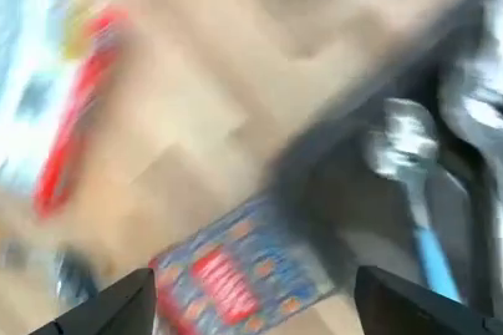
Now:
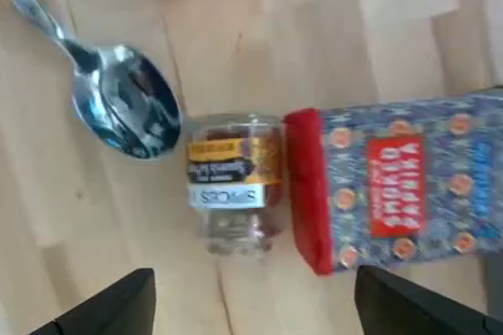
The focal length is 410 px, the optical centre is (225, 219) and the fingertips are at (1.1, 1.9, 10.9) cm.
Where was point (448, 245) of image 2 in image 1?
[281, 311]
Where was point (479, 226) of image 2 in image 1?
[293, 290]
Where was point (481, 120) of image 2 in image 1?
[254, 219]
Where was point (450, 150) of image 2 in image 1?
[244, 247]
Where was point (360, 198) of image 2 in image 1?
[204, 303]
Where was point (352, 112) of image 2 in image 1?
[172, 253]
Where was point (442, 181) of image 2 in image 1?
[252, 269]
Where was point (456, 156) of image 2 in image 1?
[250, 250]
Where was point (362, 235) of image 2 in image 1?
[221, 326]
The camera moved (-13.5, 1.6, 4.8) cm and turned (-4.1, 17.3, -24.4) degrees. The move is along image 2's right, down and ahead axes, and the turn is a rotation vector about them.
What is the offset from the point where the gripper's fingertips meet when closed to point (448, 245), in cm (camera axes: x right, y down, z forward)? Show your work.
Match in image 1: (281, 311)
Lens distortion: small
With the camera's turn undone = (281, 311) rotated by (4.1, -17.3, 24.4) degrees = (123, 271)
Shift in x = 123 - 448 = -325 px
Pixels from centre = 123 - 225 = -102 px
Depth = (focal length · move right - pixels from centre · move ahead) / shift = (410 · (-13.5) - (-102) · 4.8) / (-325) = (-5535 - (-489.6)) / (-325) = -5045.4 / (-325) = 15.5 cm
Right of the camera ≈ 8.6 cm
Down from the camera ≈ 1.0 cm
Offset = (right, down, depth) - fingertips = (8.6, 1.0, 15.5) - (1.1, 1.9, 10.9) = (7.5, -0.9, 4.6) cm
Would closing now pinch that exact spot? no
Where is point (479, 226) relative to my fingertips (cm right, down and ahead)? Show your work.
Match in image 1: (293, 290)
Lens distortion: small
With the camera's turn undone = (293, 290) rotated by (4.1, -17.3, 24.4) degrees = (143, 257)
Shift in x = 143 - 479 = -336 px
Pixels from centre = 143 - 225 = -82 px
Depth = (focal length · move right - pixels from centre · move ahead) / shift = (410 · (-13.5) - (-82) · 4.8) / (-336) = (-5535 - (-393.6)) / (-336) = -5141.4 / (-336) = 15.3 cm
Right of the camera = (x - centre x) · depth / focal length = (479 - 225) · 15.3 / 410 = 9.5 cm
Down from the camera = (y - centre y) · depth / focal length = (226 - 219) · 15.3 / 410 = 0.3 cm
Offset = (right, down, depth) - fingertips = (9.5, 0.3, 15.3) - (1.1, 1.9, 10.9) = (8.4, -1.6, 4.4) cm
Would closing now pinch that exact spot? no
